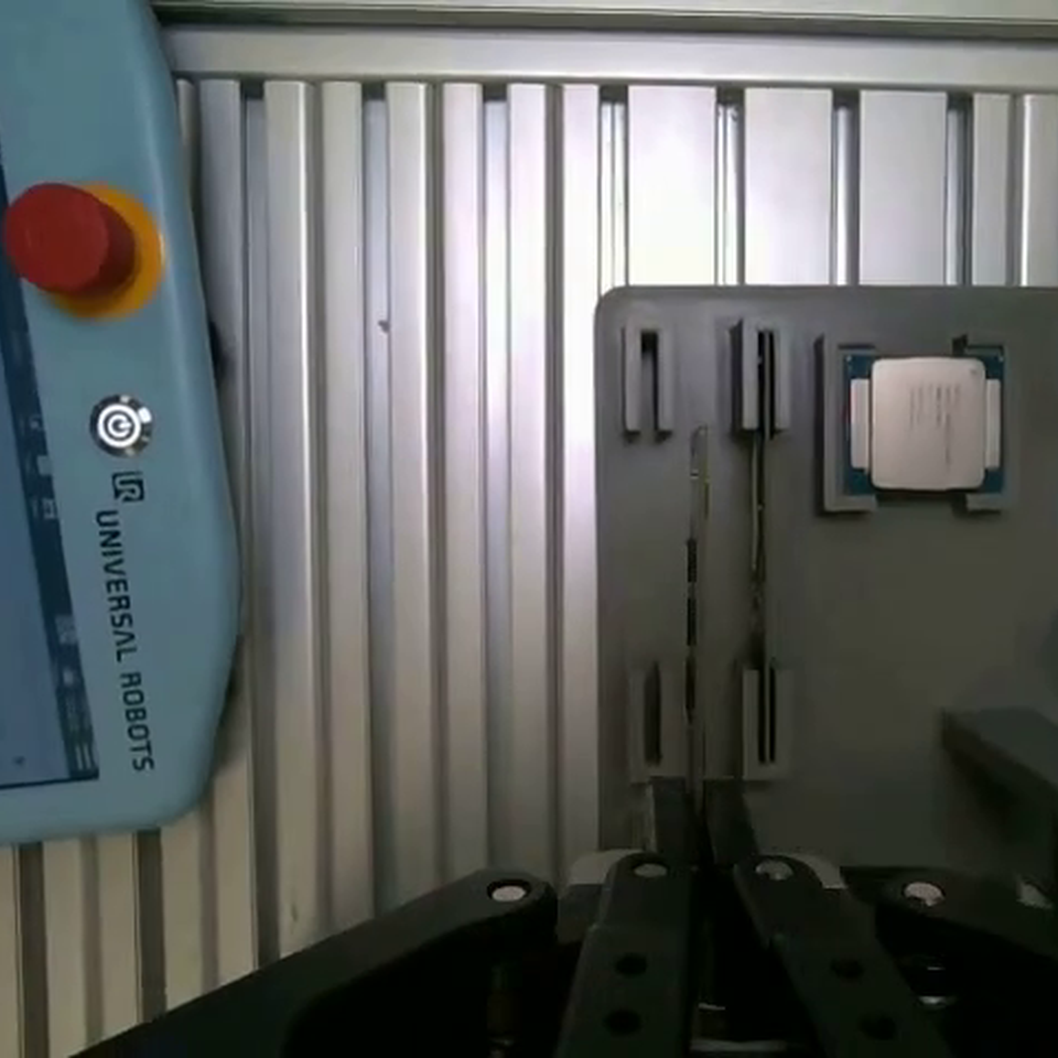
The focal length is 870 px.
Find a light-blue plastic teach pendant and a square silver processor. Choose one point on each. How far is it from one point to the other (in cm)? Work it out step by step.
Light-blue plastic teach pendant: pixel (78, 556), depth: about 25.5 cm
Square silver processor: pixel (924, 419), depth: about 27.9 cm
Difference across the image: about 26.2 cm
Depth difference = 27.9 - 25.5 = 2.4 cm
Straight-line distance = sqrt(difference across the image^2 + depth difference^2) = sqrt(26.2^2 + 2.4^2) = 26.3 cm
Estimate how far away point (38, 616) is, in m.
0.259
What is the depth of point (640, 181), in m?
0.292
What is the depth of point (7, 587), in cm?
25.9
